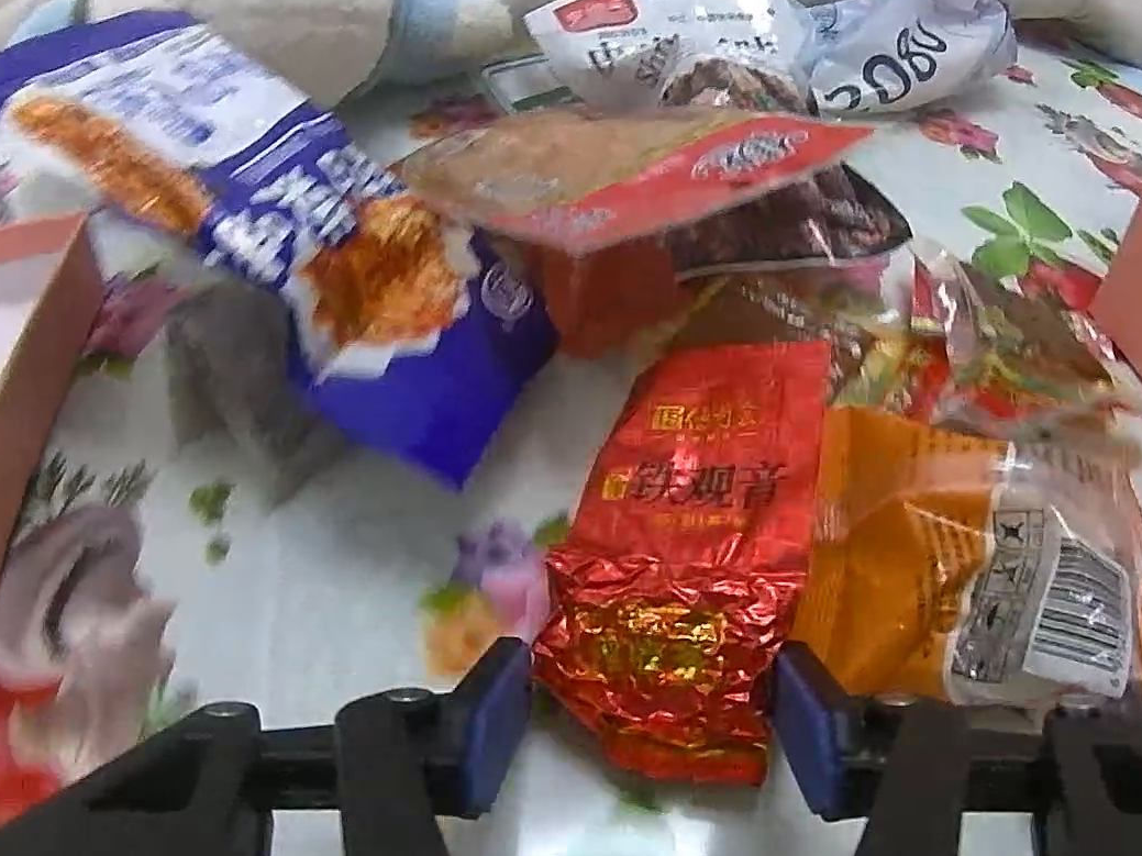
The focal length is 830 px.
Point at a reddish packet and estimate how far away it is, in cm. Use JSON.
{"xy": [683, 564], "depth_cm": 16.0}
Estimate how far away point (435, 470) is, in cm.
16.9
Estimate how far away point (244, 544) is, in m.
0.19
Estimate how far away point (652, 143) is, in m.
0.23
